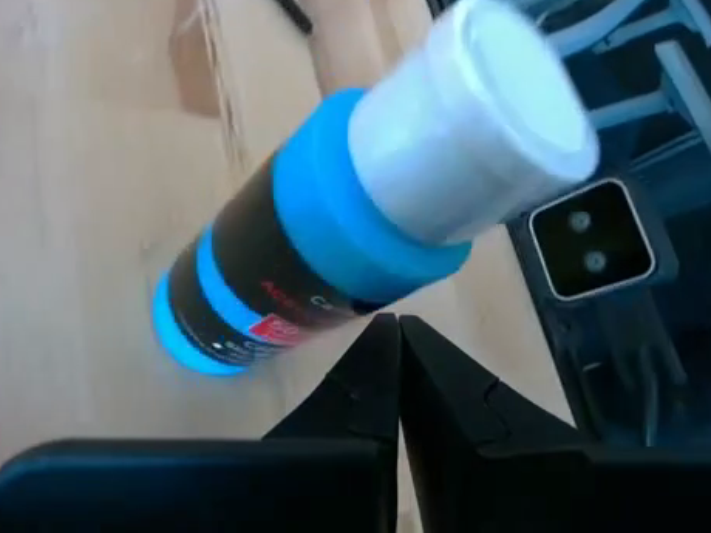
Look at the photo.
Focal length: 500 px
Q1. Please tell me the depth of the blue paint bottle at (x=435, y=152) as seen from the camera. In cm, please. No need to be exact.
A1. approx. 6 cm

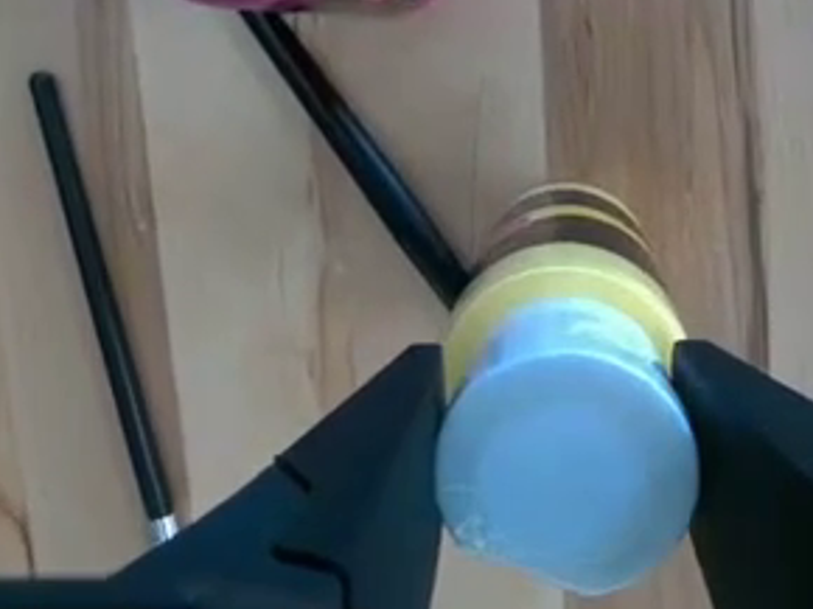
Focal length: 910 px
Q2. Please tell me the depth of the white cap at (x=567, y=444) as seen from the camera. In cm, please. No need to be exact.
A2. approx. 9 cm

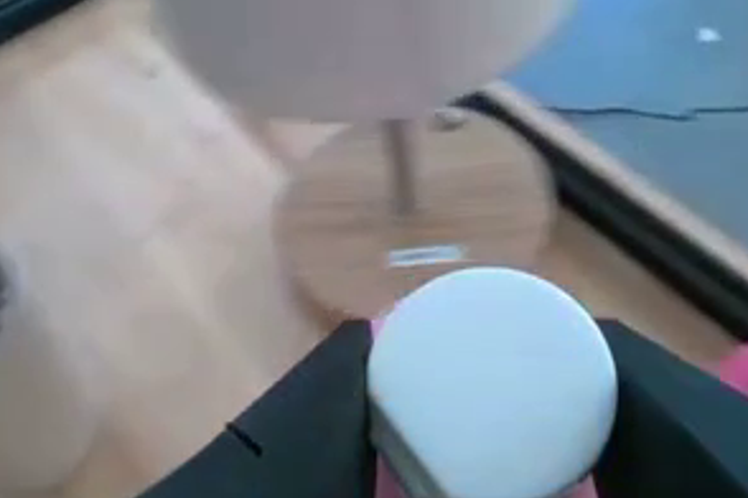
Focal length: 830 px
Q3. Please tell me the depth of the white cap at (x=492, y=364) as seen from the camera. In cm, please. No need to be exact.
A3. approx. 9 cm

